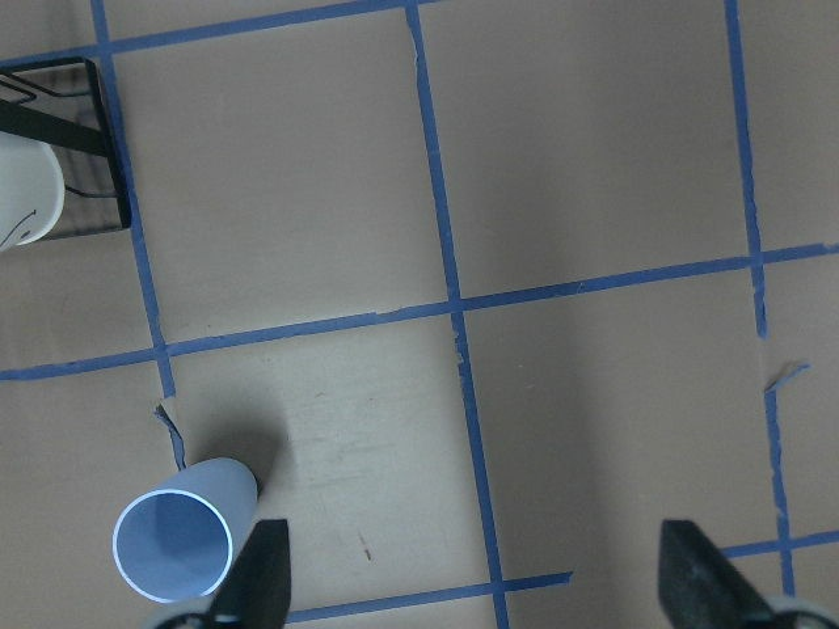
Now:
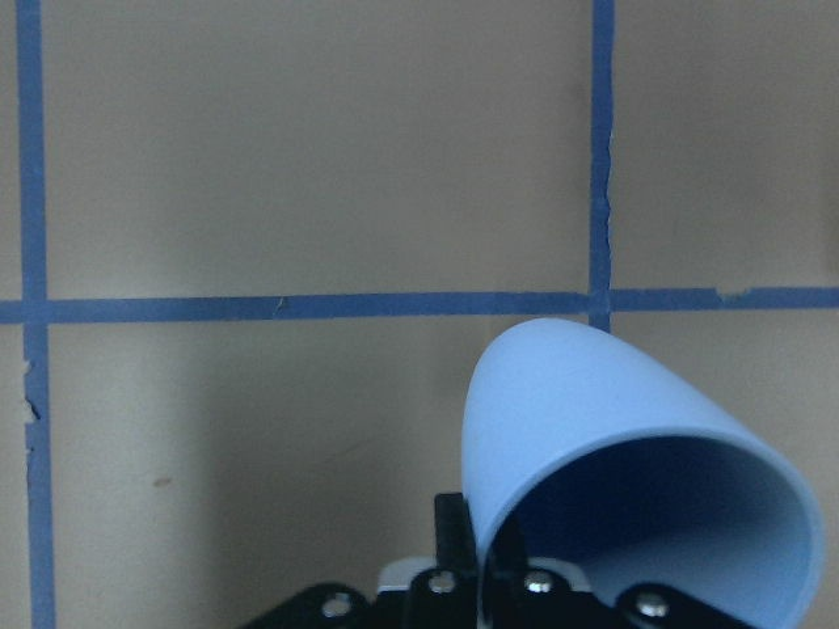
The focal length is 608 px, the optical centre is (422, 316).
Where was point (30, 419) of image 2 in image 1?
[458, 362]
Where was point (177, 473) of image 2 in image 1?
[536, 381]
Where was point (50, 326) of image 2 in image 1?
[464, 313]
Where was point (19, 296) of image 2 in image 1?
[446, 299]
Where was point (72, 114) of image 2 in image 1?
[463, 201]
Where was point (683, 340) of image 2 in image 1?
[807, 274]
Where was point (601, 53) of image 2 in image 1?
[742, 121]
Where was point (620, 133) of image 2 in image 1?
[758, 163]
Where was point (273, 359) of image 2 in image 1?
[579, 315]
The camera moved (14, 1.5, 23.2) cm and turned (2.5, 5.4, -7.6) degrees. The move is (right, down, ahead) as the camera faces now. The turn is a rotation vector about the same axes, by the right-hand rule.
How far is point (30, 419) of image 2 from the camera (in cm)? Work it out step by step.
In image 1: (458, 362)
Lens distortion: small
Without the rotation = (458, 362) rotated by (-2.5, -5.4, 7.6) degrees = (393, 389)
Disparity in x = 393 - 30 = 363 px
Pixels from centre = 393 - 422 = -29 px
Depth = (focal length * move right - pixels from centre * move ahead) / disparity = (608 * 14 - (-29) * 23.2) / 363 = (8512 - (-672.8)) / 363 = 9184.8 / 363 = 25.3 cm
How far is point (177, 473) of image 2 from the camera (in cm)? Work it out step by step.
In image 1: (536, 381)
Lens distortion: small
Without the rotation = (536, 381) rotated by (-2.5, -5.4, 7.6) degrees = (467, 418)
Disparity in x = 467 - 177 = 290 px
Pixels from centre = 467 - 422 = 45 px
Depth = (focal length * move right - pixels from centre * move ahead) / disparity = (608 * 14 - 45 * 23.2) / 290 = (8512 - 1044) / 290 = 7468 / 290 = 25.8 cm
